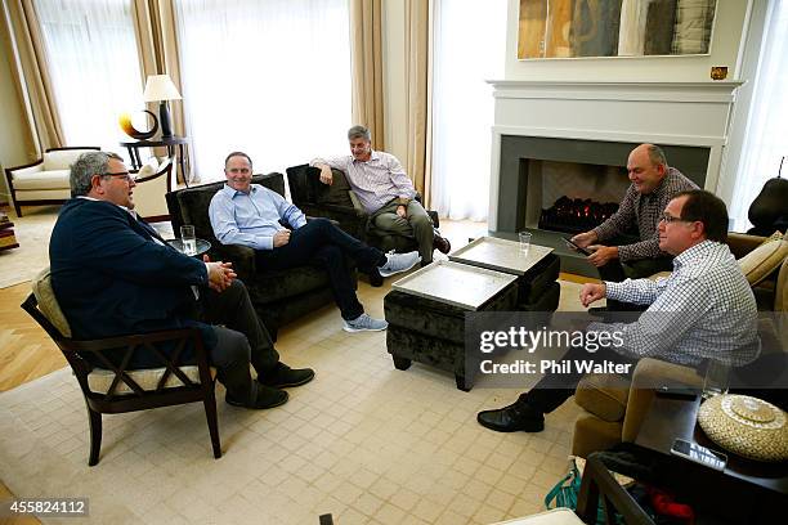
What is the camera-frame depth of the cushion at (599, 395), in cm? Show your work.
Edge pixels: (575, 397), (628, 397)
True span across the view ≈ 17.8 cm
Apparent span = 628 - 575 = 53 px
Focal length ≈ 520 px
Distance from the camera = focal length · true span / apparent span = 520 · 17.8 / 53 = 174.6 cm
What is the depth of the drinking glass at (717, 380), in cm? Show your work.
Edge pixels: (711, 359), (706, 399)
True span across the view ≈ 11.4 cm
Apparent span = √((711 - 706)² + (399 - 359)²) = 40 px
Distance from the camera = focal length · true span / apparent span = 520 · 11.4 / 40 = 148.2 cm
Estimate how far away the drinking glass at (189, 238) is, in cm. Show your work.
Edge pixels: (186, 224), (190, 255)
True span across the view ≈ 15.7 cm
Apparent span = √((190 - 186)² + (255 - 224)²) = 31 px
Distance from the camera = focal length · true span / apparent span = 520 · 15.7 / 31 = 263.4 cm
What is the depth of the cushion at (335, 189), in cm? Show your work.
Edge pixels: (337, 170), (337, 205)
True span across the view ≈ 26.1 cm
Apparent span = 205 - 170 = 35 px
Distance from the camera = focal length · true span / apparent span = 520 · 26.1 / 35 = 387.8 cm
